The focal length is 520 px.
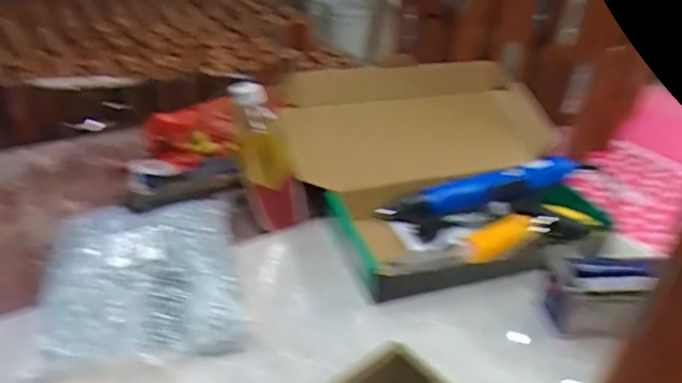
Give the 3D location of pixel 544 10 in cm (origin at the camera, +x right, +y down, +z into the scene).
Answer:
(28.0, -24.9, 72.3)

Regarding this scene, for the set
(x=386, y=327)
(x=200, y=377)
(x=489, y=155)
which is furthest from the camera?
(x=489, y=155)

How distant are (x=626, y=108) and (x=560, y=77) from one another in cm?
30.3

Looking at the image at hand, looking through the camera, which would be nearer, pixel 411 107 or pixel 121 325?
pixel 121 325

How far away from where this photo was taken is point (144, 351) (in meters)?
0.471

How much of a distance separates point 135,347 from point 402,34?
0.755m

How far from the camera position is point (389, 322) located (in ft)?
1.805

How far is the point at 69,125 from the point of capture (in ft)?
5.451

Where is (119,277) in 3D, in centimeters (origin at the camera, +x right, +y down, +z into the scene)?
(-22.3, 8.7, 53.0)

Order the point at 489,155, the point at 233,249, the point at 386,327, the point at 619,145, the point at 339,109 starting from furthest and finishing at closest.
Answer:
the point at 619,145
the point at 489,155
the point at 339,109
the point at 233,249
the point at 386,327

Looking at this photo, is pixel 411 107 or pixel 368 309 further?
pixel 411 107

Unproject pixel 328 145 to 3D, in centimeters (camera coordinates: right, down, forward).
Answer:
(-1.7, -6.4, 72.5)

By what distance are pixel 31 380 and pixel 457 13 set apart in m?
0.783

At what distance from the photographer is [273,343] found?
1.665 feet

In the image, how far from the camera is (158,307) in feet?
1.703

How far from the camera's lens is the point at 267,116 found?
65.8cm

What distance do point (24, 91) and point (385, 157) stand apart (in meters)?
1.257

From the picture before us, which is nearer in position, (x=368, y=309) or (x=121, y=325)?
(x=121, y=325)

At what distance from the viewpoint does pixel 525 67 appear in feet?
2.548

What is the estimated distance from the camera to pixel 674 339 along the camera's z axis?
0.368m

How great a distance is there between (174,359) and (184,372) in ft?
0.056

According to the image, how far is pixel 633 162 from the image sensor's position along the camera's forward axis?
0.918m

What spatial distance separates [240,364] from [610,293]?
358 mm
